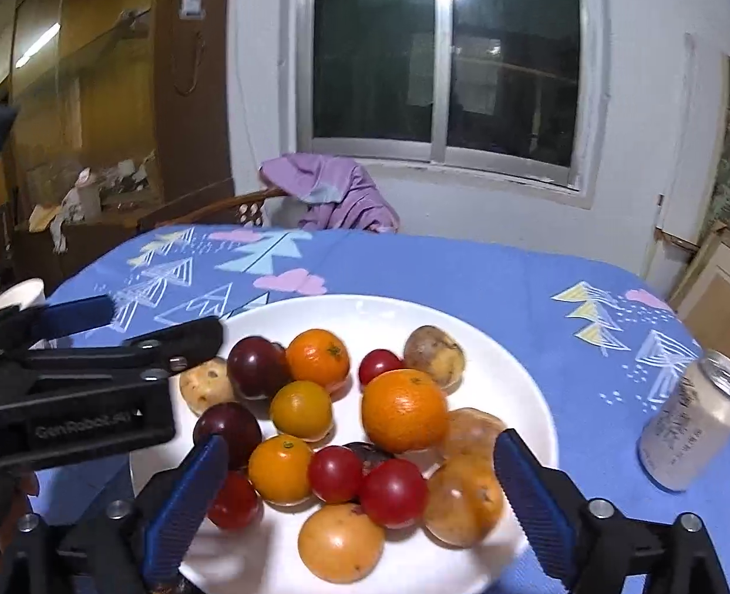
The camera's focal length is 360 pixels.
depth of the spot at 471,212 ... 124 centimeters.
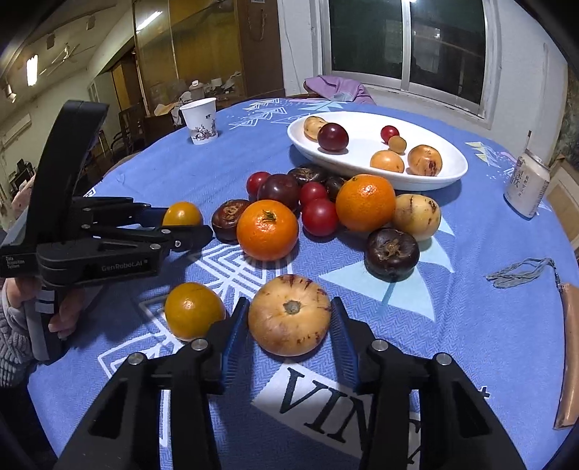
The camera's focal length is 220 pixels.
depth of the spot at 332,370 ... 11 centimeters.
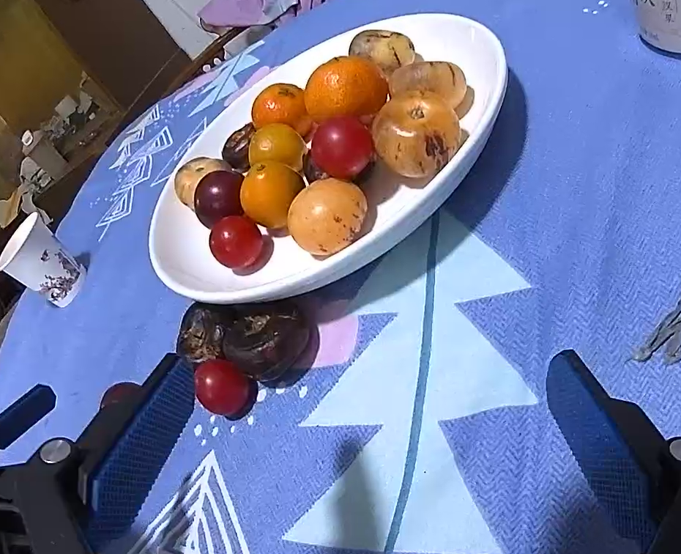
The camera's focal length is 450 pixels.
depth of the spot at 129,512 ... 8 centimeters.
